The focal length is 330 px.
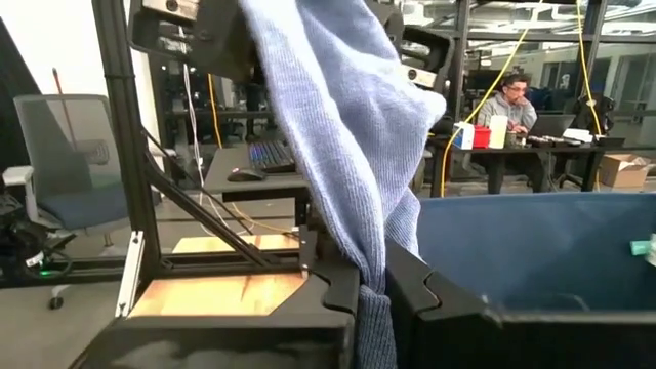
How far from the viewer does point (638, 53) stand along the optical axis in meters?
3.804

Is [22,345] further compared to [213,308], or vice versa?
[22,345]

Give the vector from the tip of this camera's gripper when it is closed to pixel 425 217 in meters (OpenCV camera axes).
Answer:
(0.097, 0.020, 0.283)

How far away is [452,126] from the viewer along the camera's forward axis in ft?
8.161

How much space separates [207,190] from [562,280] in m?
1.029

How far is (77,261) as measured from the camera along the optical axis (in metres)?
0.745

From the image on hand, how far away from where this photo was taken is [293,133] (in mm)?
90

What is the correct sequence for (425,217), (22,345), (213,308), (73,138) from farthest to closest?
(73,138), (22,345), (213,308), (425,217)

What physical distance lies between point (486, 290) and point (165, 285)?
0.614 metres

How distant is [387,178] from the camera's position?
113 mm

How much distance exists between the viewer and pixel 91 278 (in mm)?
706

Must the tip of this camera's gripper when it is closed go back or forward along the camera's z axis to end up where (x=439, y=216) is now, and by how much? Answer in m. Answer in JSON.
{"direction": "forward", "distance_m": 0.287}

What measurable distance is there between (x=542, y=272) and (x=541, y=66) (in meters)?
4.210

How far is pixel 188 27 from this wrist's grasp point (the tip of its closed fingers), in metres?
0.167

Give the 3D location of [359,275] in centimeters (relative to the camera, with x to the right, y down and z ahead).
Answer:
(0.5, 2.0, 7.3)

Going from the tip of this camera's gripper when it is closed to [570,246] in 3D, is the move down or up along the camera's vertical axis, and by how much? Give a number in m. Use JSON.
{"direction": "down", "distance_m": 0.060}

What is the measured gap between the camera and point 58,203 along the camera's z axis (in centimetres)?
240.7

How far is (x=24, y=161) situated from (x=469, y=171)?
11.921 ft

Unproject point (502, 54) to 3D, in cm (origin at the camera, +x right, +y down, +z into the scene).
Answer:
(186.4, -144.5, 365.6)

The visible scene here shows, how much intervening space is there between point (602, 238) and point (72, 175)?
3.203 meters

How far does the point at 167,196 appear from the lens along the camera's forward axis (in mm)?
679

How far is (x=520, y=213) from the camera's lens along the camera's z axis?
1.376 feet

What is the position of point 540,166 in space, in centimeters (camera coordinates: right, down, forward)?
(173.4, -15.7, 277.7)

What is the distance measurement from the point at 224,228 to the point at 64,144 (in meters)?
2.604

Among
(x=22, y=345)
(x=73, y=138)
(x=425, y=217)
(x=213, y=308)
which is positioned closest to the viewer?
(x=425, y=217)

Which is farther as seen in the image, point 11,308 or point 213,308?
point 11,308
